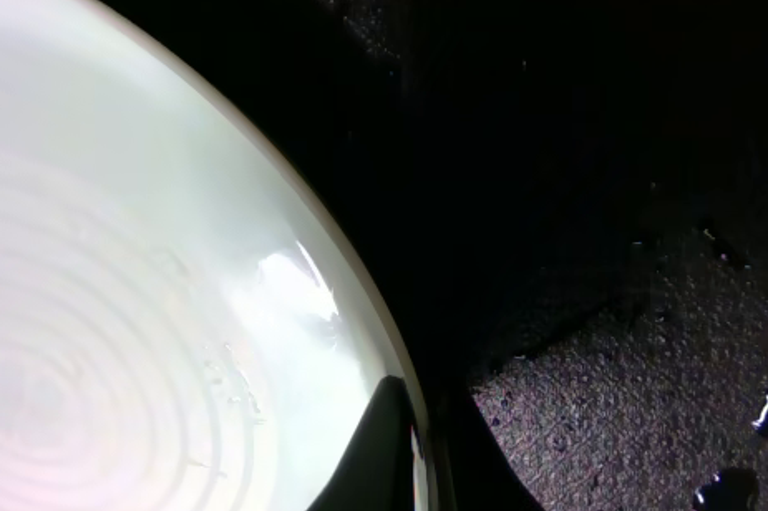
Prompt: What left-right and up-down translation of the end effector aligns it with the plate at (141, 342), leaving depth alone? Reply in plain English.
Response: For the TCP to aim directly at the plate at (141, 342), the required in-plane correction is 2.0 in to the left and 0.3 in up.

